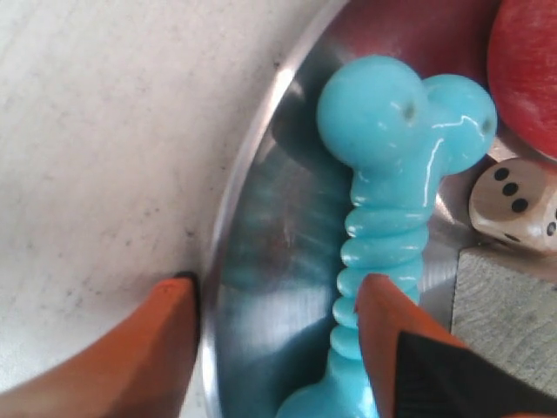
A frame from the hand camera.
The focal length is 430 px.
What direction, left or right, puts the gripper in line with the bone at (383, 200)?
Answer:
Right
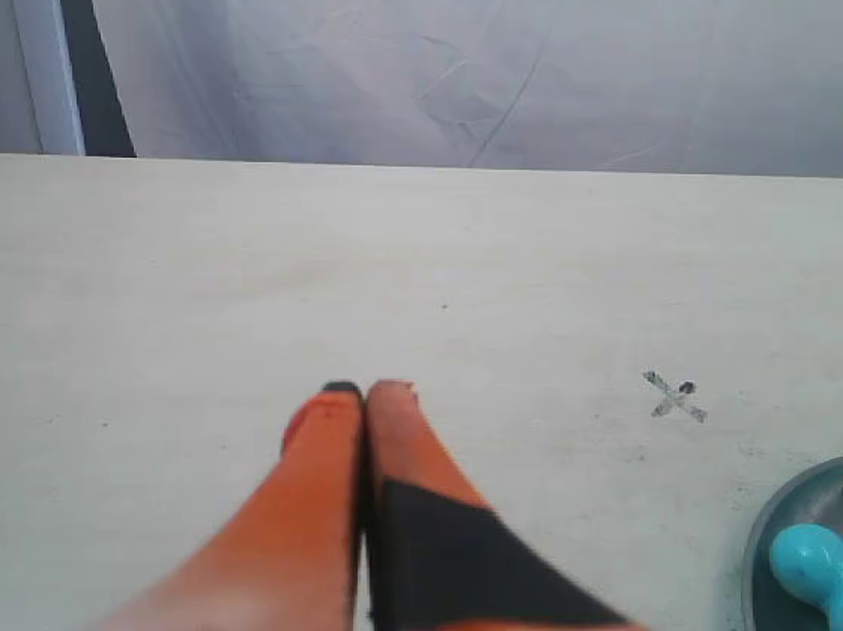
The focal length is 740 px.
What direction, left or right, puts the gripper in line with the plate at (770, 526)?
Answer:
Right
